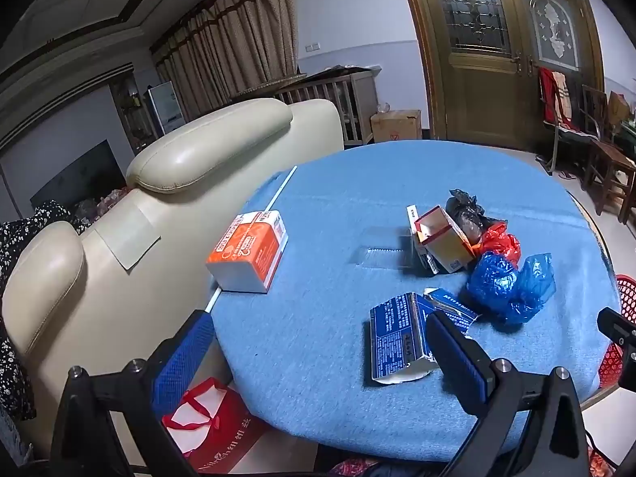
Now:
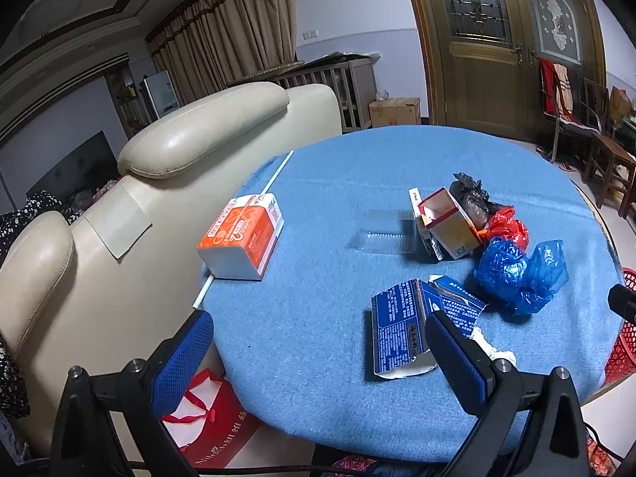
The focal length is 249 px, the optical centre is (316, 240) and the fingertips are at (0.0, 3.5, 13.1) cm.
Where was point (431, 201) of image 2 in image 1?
[427, 218]
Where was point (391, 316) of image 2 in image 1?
[388, 326]
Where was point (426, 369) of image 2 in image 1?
[421, 375]
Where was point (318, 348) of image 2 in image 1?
[320, 356]
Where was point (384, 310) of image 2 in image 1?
[382, 321]
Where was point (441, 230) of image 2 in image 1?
[436, 246]
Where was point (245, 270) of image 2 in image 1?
[252, 283]
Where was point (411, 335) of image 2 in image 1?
[406, 343]
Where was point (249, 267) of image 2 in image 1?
[255, 280]
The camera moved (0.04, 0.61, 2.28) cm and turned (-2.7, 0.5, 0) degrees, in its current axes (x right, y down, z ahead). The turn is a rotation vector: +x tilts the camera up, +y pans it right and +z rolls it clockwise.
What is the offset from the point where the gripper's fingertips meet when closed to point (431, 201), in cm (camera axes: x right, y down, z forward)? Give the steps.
Match in image 1: (427, 218)
Lens distortion: small
With the camera's turn undone = (427, 218) rotated by (2.7, -0.5, 0) degrees = (425, 206)
Disparity in x = 425 - 431 = -6 px, too small to triangulate
Estimated depth: about 30.8 cm
Right of the camera: about 15.6 cm
Down from the camera: about -5.4 cm
From the fingertips = (right, down, depth) - fingertips = (15.6, -5.4, 30.8) - (0.0, 3.5, 13.1) = (15.6, -8.9, 17.7) cm
Between the fingers? no
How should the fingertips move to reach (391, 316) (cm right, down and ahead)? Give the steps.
Match in image 1: (388, 326)
Lens distortion: small
With the camera's turn undone = (388, 326) rotated by (2.7, -0.5, 0) degrees = (385, 313)
Disparity in x = 385 - 391 = -6 px, too small to triangulate
Estimated depth: about 23.1 cm
Right of the camera: about 7.5 cm
Down from the camera: about 7.5 cm
From the fingertips = (right, down, depth) - fingertips = (7.5, 7.5, 23.1) - (0.0, 3.5, 13.1) = (7.5, 4.0, 10.0) cm
Between the fingers? no
